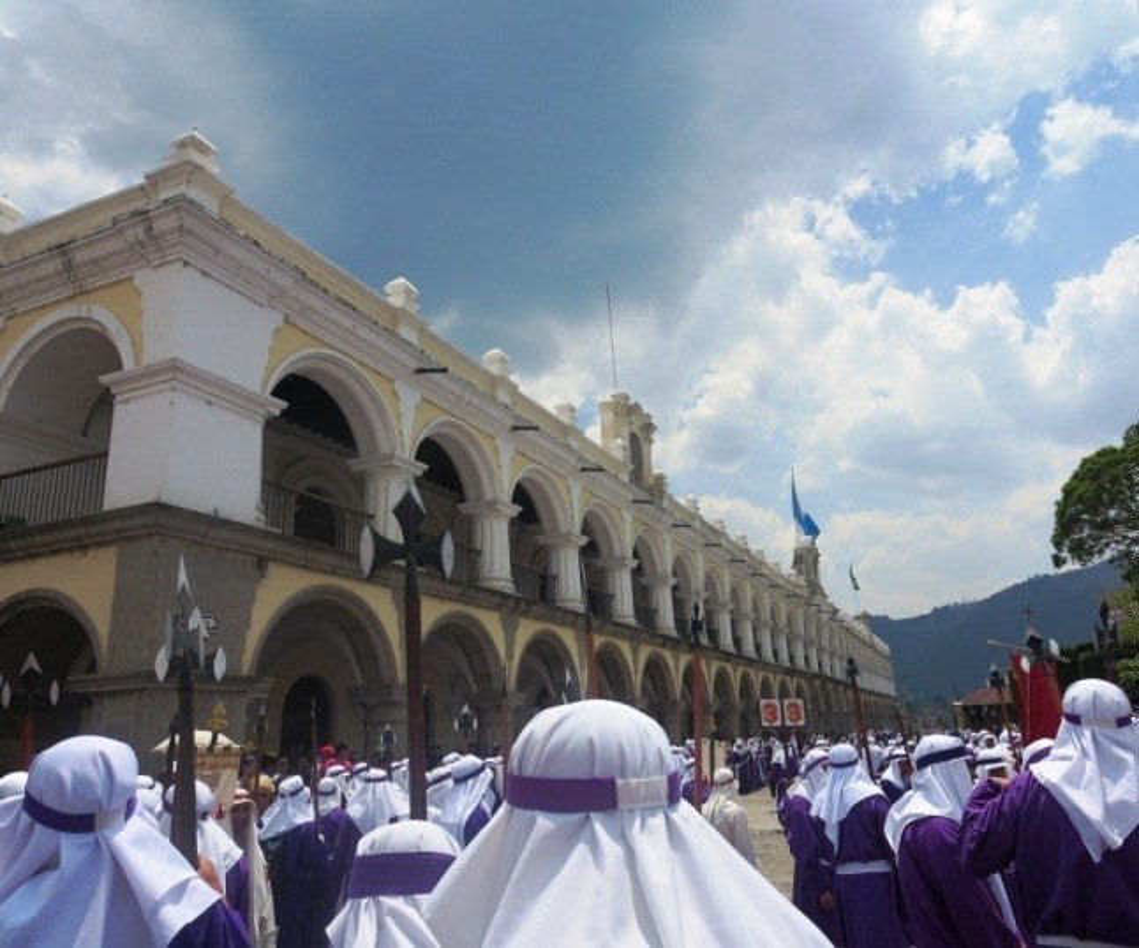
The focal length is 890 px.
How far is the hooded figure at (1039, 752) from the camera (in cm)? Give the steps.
Opposite edges: (1021, 762), (1053, 741)
Real size ≈ 17.5 cm
Apparent size = √((1053 − 1021)² + (762 − 741)²) = 38 px
Depth = focal length × real size / apparent size = 890 × 17.5 / 38 = 409.9 cm
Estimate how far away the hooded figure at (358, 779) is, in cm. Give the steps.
Opposite edges: (363, 761), (347, 799)
Real size ≈ 39.3 cm
Apparent size = √((363 − 347)² + (799 − 761)²) = 41 px
Depth = focal length × real size / apparent size = 890 × 39.3 / 41 = 853.1 cm
